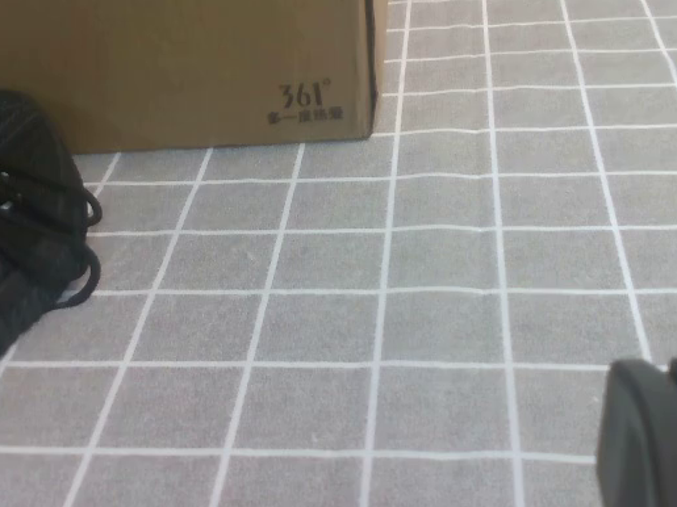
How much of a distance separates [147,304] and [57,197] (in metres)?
0.064

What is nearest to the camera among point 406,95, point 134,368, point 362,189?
point 134,368

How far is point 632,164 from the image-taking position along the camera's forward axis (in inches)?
14.38

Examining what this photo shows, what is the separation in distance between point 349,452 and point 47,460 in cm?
10.2

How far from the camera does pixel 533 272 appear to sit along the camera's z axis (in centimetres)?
31.7

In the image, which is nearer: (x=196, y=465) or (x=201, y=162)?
(x=196, y=465)

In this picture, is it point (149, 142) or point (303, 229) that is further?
point (149, 142)

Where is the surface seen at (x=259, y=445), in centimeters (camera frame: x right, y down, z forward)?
(-2.6, 6.5, 26.6)

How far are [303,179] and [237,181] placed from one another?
3.2cm

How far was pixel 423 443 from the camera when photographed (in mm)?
260

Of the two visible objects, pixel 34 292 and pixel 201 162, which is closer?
pixel 34 292

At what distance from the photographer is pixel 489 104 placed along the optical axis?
416 millimetres

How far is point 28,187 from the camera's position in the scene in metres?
0.331

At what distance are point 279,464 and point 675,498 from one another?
21.0 centimetres

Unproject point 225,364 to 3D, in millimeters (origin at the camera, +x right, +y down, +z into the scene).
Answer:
(-42, 41, 295)

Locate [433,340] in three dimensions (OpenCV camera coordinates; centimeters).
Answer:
(3.5, 3.3, 29.4)

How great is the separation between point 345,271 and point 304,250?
0.076ft

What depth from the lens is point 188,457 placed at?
0.871ft

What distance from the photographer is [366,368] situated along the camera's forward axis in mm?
287

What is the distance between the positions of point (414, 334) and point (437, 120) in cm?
15.2

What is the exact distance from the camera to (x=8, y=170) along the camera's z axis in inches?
12.87

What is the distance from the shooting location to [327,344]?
0.976 ft

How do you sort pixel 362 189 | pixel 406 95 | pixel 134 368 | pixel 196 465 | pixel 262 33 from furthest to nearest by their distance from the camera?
pixel 406 95
pixel 362 189
pixel 262 33
pixel 134 368
pixel 196 465
